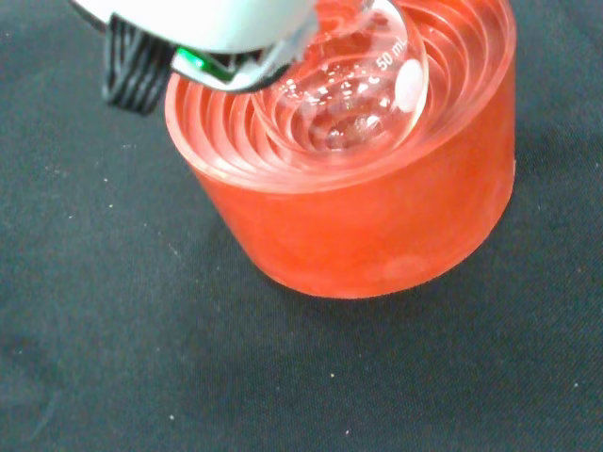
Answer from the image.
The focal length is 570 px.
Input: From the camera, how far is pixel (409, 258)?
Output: 6.0 in
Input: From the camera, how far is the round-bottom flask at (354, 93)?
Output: 5.8 in
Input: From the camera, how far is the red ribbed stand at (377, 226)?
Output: 5.4 in
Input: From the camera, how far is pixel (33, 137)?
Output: 10.0 in
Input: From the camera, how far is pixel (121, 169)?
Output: 8.9 in
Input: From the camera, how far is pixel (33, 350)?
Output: 7.2 in
